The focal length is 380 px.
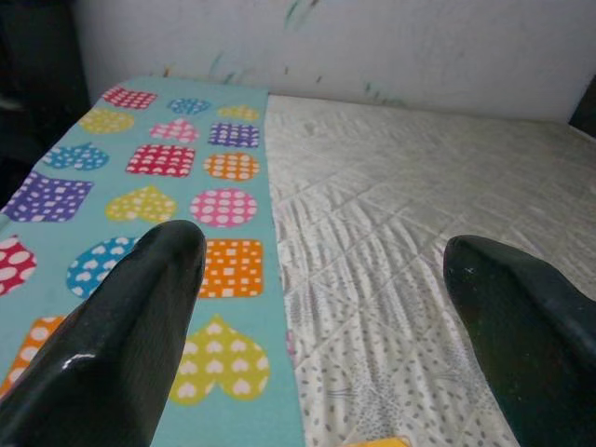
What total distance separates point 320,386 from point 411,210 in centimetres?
46.4

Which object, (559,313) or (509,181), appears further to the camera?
(509,181)

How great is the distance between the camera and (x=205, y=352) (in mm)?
469

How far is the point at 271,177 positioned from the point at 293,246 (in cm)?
23.9

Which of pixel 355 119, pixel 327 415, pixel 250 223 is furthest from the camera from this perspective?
pixel 355 119

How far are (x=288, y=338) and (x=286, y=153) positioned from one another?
553 millimetres

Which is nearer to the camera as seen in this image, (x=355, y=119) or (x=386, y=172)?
(x=386, y=172)

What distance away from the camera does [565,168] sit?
3.742 feet

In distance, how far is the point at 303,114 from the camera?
119.2 cm

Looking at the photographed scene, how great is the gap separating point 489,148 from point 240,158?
786 millimetres

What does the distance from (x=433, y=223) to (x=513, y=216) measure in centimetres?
21.9

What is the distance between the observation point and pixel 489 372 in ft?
0.27

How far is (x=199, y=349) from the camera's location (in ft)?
1.55

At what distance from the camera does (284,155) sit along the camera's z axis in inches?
37.06

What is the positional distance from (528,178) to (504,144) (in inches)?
9.14

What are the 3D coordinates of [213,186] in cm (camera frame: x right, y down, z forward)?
(-18.0, -7.3, 77.8)

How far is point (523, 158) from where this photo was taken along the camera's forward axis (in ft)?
3.77

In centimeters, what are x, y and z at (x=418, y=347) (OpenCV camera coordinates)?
(15.9, 17.1, 51.5)

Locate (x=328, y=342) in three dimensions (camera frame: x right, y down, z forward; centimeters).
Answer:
(3.5, 15.9, 50.4)

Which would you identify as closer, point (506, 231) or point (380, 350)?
point (380, 350)

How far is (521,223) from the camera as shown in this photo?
0.83m

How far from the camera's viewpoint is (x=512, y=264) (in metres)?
0.08

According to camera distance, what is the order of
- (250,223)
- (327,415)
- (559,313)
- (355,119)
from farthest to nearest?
(355,119), (250,223), (327,415), (559,313)
